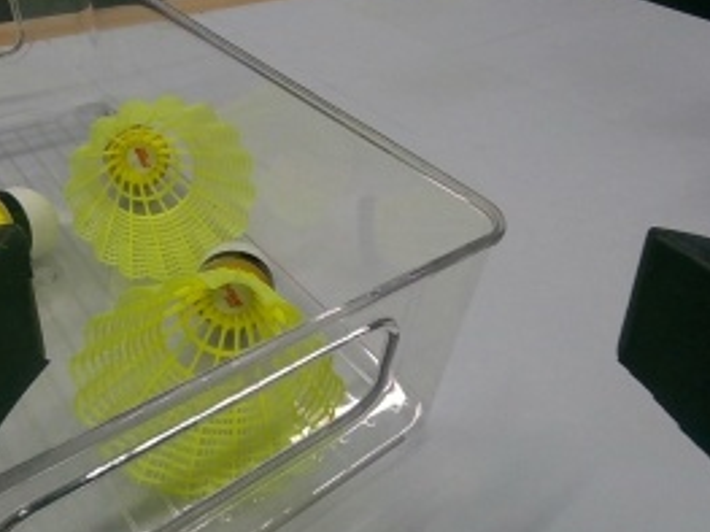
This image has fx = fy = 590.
Prompt: What distance is the spot at pixel (543, 425) from the camera at, in mm? Number only.
Response: 190

Prompt: What distance is the spot at pixel (430, 190) from the camera at, in mm? Number only.
Response: 150

Prompt: What distance is the spot at pixel (487, 519) from the camera at, in mm? Number only.
Response: 162

Prompt: What distance is the spot at pixel (619, 465) from the camera at, in mm? Number only.
Response: 183

Prompt: What distance is the spot at pixel (589, 257) from the camera at, in mm? Number only.
Response: 265

